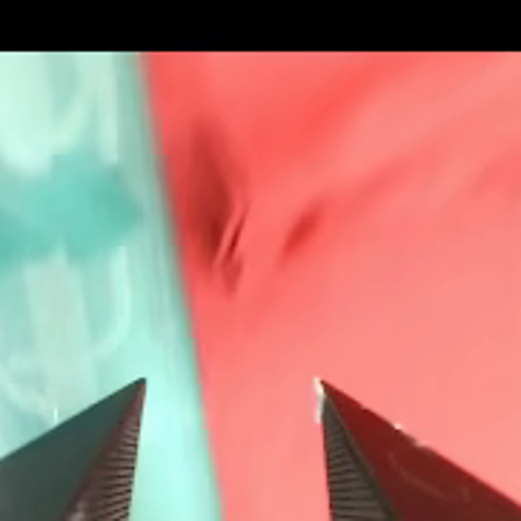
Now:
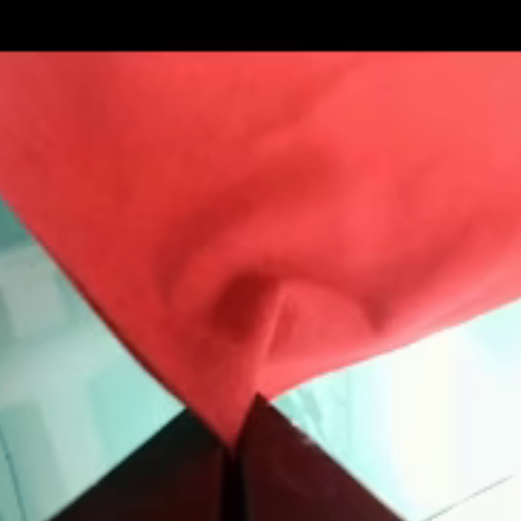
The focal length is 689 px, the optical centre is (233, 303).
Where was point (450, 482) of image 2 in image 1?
out of view
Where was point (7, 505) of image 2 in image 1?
out of view
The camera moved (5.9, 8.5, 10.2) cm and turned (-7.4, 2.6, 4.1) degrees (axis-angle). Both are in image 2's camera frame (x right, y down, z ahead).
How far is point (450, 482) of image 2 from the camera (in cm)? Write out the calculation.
Same point in image 1: out of view, so can't triangulate
Depth ≈ 36.7 cm
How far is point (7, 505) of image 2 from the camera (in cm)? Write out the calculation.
Same point in image 1: out of view, so can't triangulate
Depth ≈ 25.4 cm
